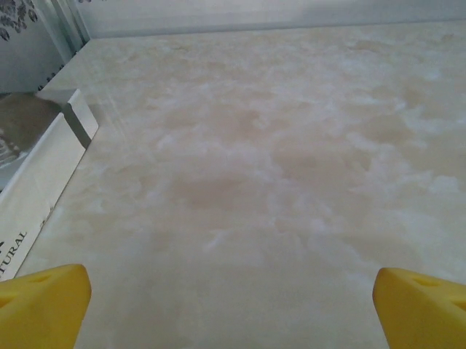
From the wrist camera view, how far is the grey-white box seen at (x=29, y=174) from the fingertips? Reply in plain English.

Approximately 158 millimeters.

